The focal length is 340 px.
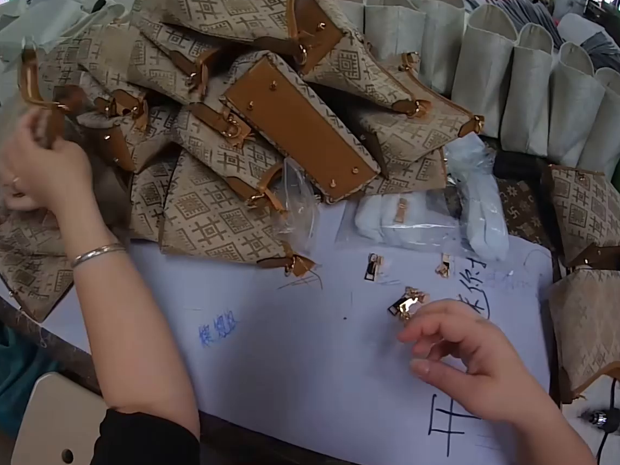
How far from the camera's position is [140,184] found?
1.218 ft

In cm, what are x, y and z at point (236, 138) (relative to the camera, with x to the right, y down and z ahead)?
(-7.9, -10.5, 35.3)

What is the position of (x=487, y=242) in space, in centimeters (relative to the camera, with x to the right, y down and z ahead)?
(23.5, 0.9, 39.7)

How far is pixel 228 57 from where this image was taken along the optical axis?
0.32 meters

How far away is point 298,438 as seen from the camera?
29.3cm

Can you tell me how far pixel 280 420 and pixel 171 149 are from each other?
362 millimetres

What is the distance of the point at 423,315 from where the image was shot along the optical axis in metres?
0.26

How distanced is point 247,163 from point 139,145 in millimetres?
137

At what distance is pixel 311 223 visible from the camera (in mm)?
410

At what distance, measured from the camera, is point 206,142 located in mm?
343

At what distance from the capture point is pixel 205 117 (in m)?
0.33

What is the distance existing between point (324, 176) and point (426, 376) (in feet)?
0.81

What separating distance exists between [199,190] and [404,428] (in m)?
0.34

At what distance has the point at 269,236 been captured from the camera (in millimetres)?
388

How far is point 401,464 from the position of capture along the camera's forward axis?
278 millimetres

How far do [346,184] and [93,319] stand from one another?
12.29 inches

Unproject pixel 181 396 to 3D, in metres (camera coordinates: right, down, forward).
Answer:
(-0.115, 0.152, 0.266)

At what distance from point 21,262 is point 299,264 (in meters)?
0.39
